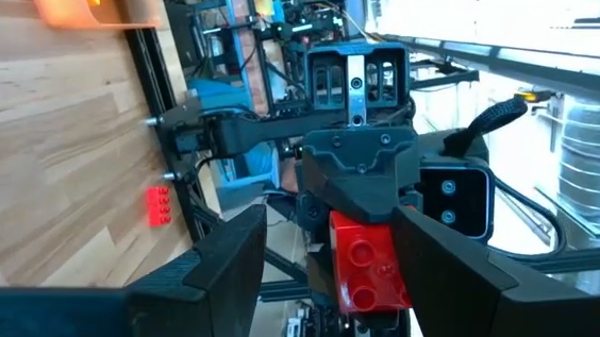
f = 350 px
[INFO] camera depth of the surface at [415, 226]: 0.089 m
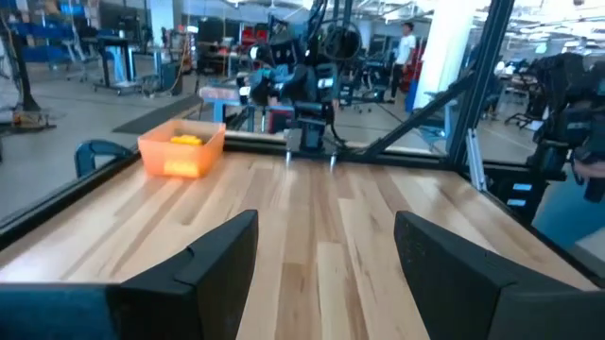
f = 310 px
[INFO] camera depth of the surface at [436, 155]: 0.783 m
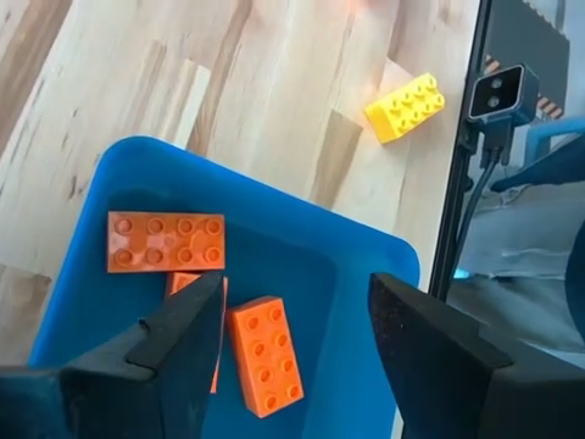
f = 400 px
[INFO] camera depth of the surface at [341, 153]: 0.303 m
